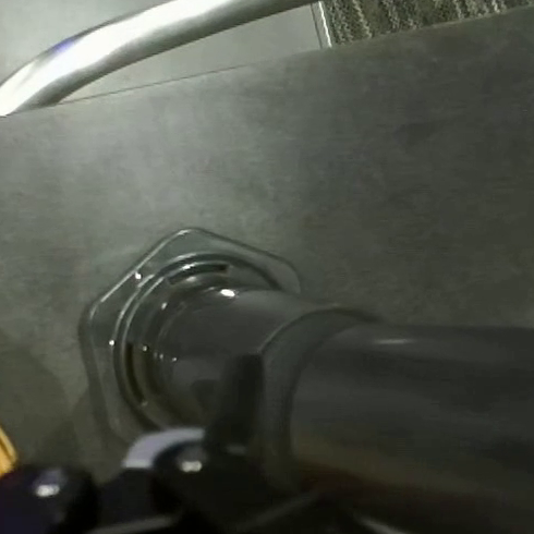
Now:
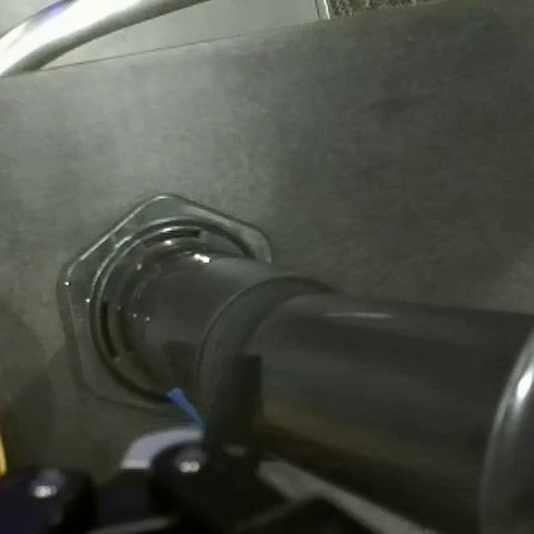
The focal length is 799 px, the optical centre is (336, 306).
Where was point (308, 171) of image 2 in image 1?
[335, 200]
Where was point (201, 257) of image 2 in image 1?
[227, 292]
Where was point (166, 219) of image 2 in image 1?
[191, 254]
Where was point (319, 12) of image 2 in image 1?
[322, 45]
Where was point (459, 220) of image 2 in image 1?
[491, 245]
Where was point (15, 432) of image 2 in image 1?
hidden
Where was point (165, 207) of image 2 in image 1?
[189, 242]
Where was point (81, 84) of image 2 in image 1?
[99, 117]
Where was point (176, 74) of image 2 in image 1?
[196, 104]
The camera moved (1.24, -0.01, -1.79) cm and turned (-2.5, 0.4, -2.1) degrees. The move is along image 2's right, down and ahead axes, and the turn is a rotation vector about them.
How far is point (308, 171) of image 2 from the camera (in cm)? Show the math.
In image 1: (335, 200)
Lens distortion: small
Without the rotation = (335, 200) rotated by (2.5, -0.4, 2.1) degrees = (334, 164)
Disparity in x = 334 − 308 = 26 px
Pixels from centre = 334 − 336 = -2 px
Depth = (focal length × move right − pixels from centre × move ahead) / disparity = (799 × 1.24 − (-2) × (-1.79)) / 26 = (990.76 − 3.58) / 26 = 987.18 / 26 = 38.0 cm
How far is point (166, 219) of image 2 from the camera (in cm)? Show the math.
In image 1: (191, 254)
Lens distortion: small
Without the rotation = (191, 254) rotated by (2.5, -0.4, 2.1) degrees = (187, 213)
Disparity in x = 187 − 166 = 21 px
Pixels from centre = 187 − 336 = -149 px
Depth = (focal length × move right − pixels from centre × move ahead) / disparity = (799 × 1.24 − (-149) × (-1.79)) / 21 = (990.76 − 266.71) / 21 = 724.05 / 21 = 34.5 cm
